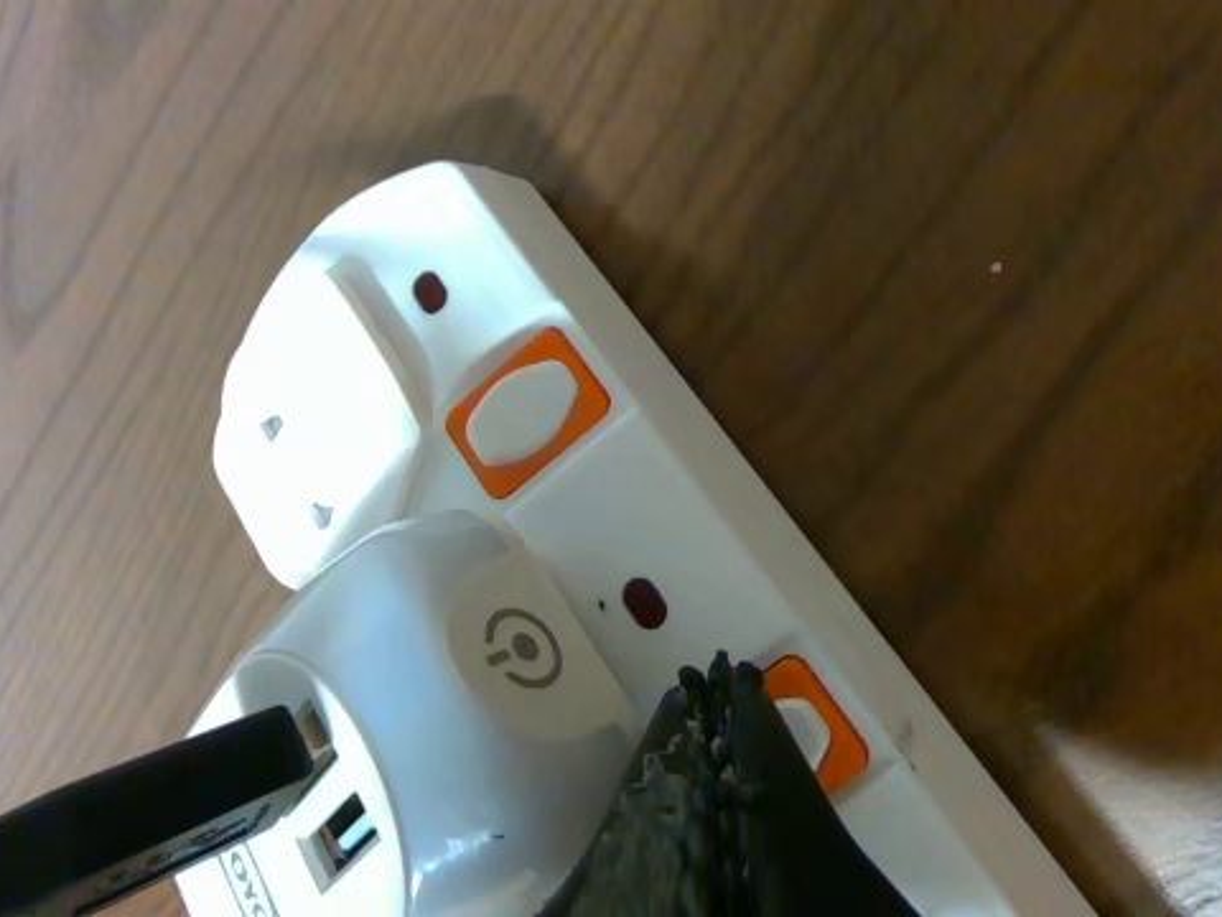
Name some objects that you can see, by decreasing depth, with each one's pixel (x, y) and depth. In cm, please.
1. white power strip: [299, 467]; 13.1 cm
2. white plug adapter: [316, 436]; 12.8 cm
3. white plug adapter: [469, 739]; 7.9 cm

